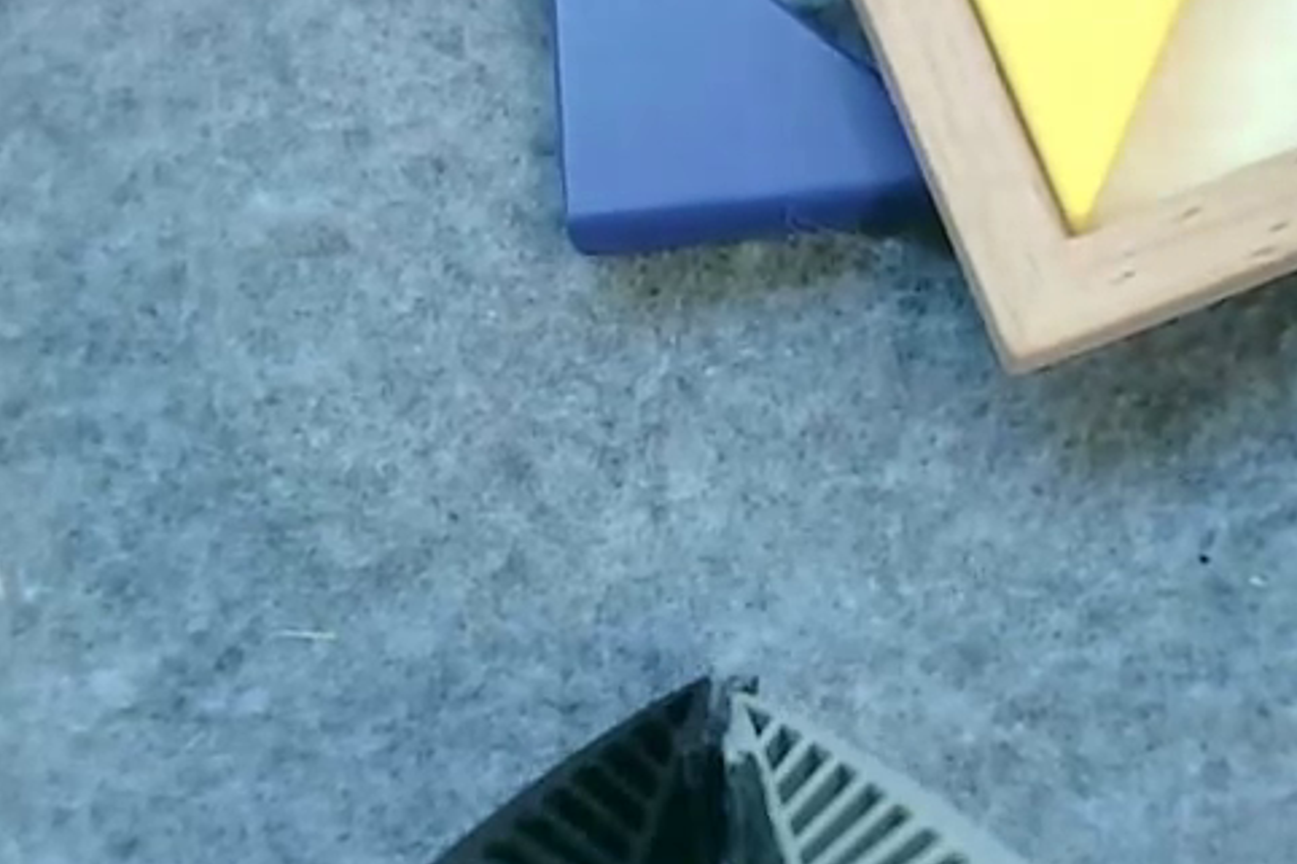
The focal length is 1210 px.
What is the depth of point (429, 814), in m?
0.140
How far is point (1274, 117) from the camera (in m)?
0.118
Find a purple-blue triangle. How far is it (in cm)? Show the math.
Pixel: (717, 119)
Edge pixels: (557, 73), (847, 55)
Size in pixels = √((847 - 557)² + (73 - 55)²) = 291 px
True size ≈ 3.1 cm
Distance = focal length × true size / size in pixels = 1210 × 3.1 / 291 = 12.9 cm
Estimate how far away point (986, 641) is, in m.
0.130
